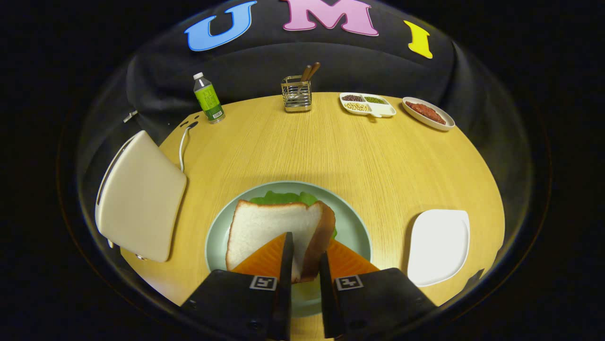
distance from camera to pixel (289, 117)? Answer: It's roughly 37.9 cm from the lens.
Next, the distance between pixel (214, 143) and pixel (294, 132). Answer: 21.0 cm
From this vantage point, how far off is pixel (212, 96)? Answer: It's roughly 34.7 cm from the lens.
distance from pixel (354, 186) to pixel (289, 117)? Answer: Straight line: 27.4 cm.
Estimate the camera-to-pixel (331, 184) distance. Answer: Its depth is about 23.9 cm.
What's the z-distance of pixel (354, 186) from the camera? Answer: Depth: 23.3 cm.
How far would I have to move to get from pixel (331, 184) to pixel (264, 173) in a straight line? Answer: ~11.5 cm
